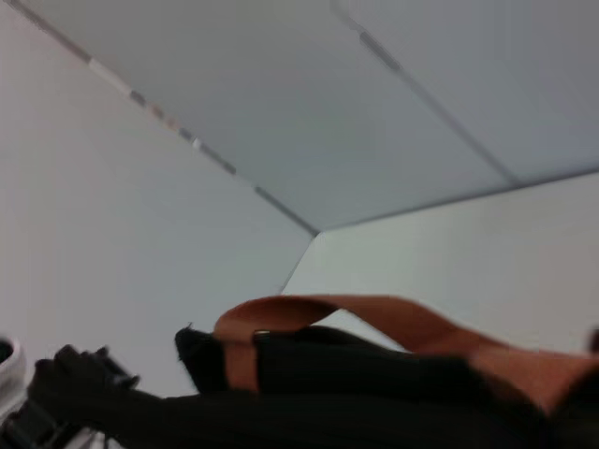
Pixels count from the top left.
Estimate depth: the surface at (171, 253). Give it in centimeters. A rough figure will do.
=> 81
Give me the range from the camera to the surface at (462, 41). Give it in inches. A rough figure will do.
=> 17
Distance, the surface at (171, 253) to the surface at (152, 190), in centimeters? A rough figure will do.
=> 9
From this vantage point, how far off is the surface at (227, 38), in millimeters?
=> 583
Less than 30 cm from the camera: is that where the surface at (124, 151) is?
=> no
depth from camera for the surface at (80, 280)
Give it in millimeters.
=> 757
